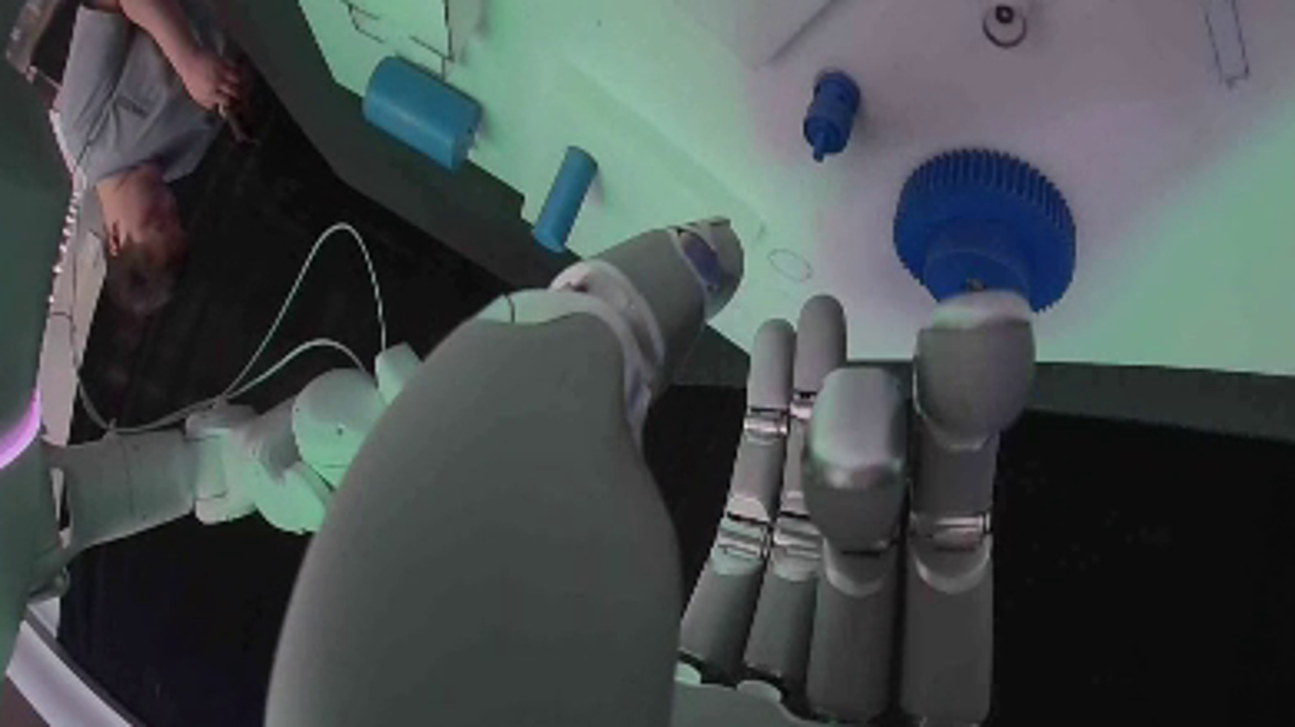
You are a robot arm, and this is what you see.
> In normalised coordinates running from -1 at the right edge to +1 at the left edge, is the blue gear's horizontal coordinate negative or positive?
Negative
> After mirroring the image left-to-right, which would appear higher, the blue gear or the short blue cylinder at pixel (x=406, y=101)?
The short blue cylinder
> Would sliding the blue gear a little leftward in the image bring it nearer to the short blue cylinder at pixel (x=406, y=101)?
Yes
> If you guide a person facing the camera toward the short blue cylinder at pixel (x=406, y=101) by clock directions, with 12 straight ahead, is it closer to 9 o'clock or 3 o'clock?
3 o'clock
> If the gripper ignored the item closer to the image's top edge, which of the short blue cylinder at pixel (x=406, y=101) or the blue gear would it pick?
The blue gear
